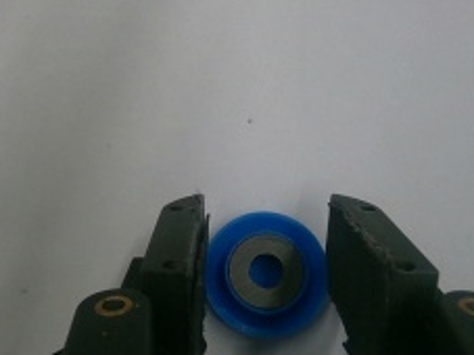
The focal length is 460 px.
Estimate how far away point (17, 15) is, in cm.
14.1
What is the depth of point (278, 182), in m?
0.12
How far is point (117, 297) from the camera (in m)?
0.07
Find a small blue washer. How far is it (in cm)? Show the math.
Position in the image: (266, 322)
Edge pixels: (267, 211), (267, 337)
Size in the image = 337 - 211 = 126 px
Real size ~ 3.0 cm
Depth = focal length * real size / size in the image = 460 * 3.0 / 126 = 11.0 cm
